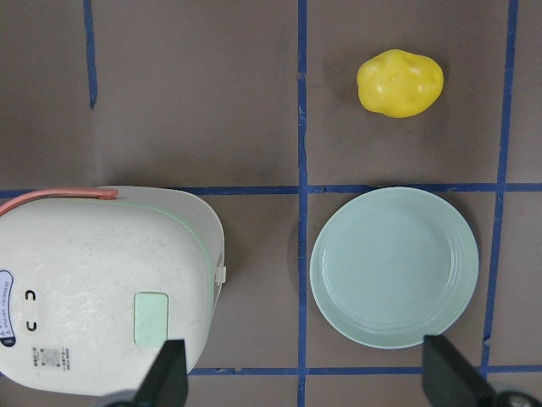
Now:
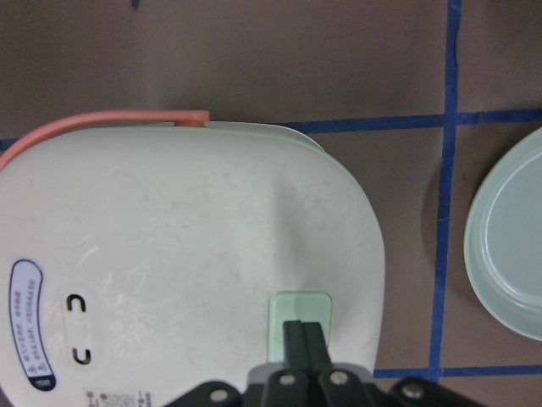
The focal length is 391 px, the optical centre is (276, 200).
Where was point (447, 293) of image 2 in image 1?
[308, 311]
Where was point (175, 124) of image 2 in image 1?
[96, 197]
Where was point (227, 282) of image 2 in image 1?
[111, 286]
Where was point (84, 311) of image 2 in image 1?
[34, 300]
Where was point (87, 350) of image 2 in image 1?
[34, 322]
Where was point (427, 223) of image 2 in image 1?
[291, 259]
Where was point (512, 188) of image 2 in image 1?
[343, 237]
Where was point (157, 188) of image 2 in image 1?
[76, 235]
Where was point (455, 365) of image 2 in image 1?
[317, 365]
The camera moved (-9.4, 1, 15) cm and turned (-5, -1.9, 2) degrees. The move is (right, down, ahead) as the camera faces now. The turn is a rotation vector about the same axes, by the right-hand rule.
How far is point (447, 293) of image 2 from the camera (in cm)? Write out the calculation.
In image 1: (308, 311)
Lens distortion: small
Without the rotation = (308, 311) rotated by (5, 1.9, -2) degrees = (324, 274)
Shift in x = 324 - 447 = -123 px
Pixels from centre = 324 - 276 = 48 px
Depth = (focal length * move right - pixels from centre * move ahead) / shift = (391 * (-9.4) - 48 * 15) / (-123) = (-3675.4 - 720) / (-123) = -4395.4 / (-123) = 35.7 cm
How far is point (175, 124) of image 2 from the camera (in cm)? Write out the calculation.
In image 1: (96, 197)
Lens distortion: small
Without the rotation = (96, 197) rotated by (5, 1.9, -2) degrees = (110, 169)
Shift in x = 110 - 175 = -65 px
Pixels from centre = 110 - 276 = -166 px
Depth = (focal length * move right - pixels from centre * move ahead) / shift = (391 * (-9.4) - (-166) * 15) / (-65) = (-3675.4 - (-2490)) / (-65) = -1185.4 / (-65) = 18.2 cm
